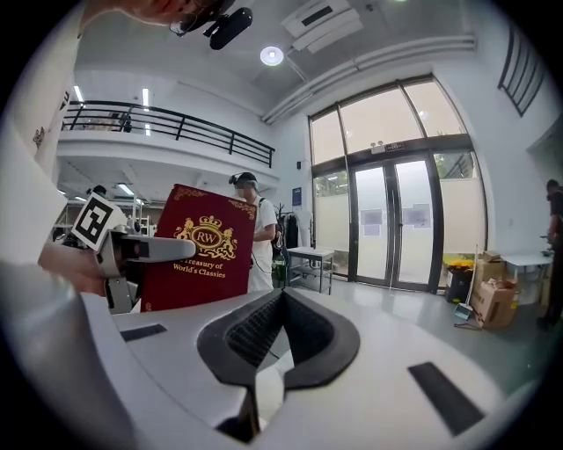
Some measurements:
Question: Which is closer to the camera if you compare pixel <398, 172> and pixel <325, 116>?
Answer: Looks like pixel <398, 172>.

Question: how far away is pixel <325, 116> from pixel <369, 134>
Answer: roughly 1.45 m

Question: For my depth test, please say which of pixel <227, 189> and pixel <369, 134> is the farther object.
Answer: Pixel <227, 189> is the more distant one.

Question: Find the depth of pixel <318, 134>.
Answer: Looks like 3.16 m.

